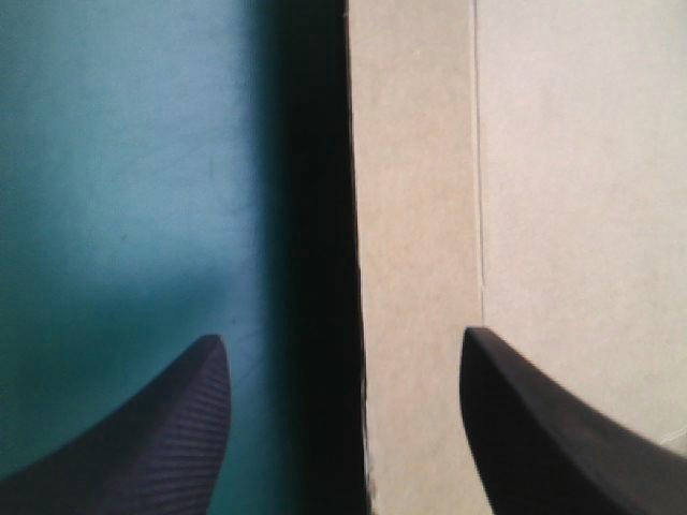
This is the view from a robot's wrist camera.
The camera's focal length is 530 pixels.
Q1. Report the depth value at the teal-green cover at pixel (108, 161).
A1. Roughly 17.0 centimeters from the viewpoint.

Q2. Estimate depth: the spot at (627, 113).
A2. Close to 29.9 centimeters.

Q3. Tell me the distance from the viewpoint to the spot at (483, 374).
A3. Maybe 10.2 centimeters.

